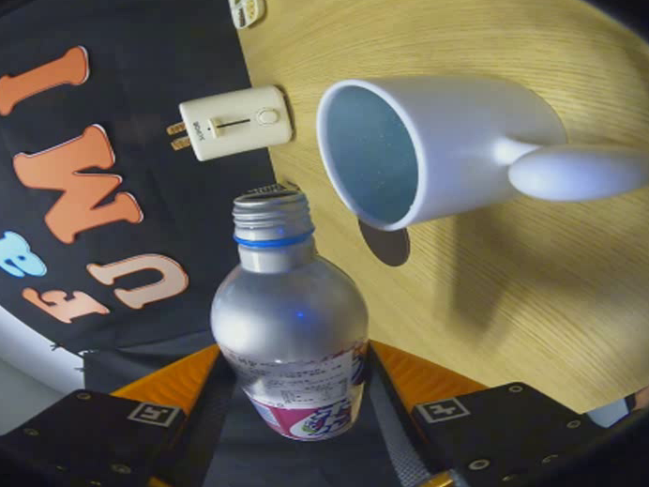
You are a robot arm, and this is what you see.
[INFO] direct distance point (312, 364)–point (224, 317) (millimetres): 38
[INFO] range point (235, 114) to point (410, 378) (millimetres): 417
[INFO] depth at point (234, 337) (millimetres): 103
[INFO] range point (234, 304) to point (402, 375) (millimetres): 70
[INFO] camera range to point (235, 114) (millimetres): 383
